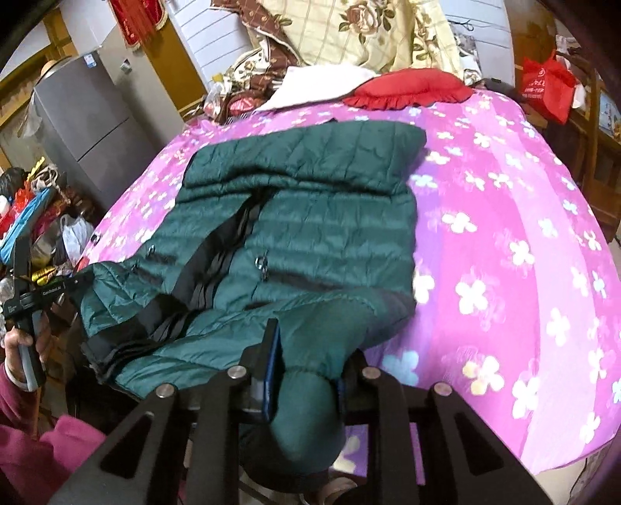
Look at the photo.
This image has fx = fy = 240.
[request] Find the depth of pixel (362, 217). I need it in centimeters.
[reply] 26.4 cm from the camera.
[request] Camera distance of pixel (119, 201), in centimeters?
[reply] Depth: 77.4 cm.
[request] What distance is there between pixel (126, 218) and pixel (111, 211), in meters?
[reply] Looks like 0.261 m.
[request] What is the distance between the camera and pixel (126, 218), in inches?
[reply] About 24.5 in from the camera.
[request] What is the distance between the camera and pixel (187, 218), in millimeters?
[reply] Around 386 mm.
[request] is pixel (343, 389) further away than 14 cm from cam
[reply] no
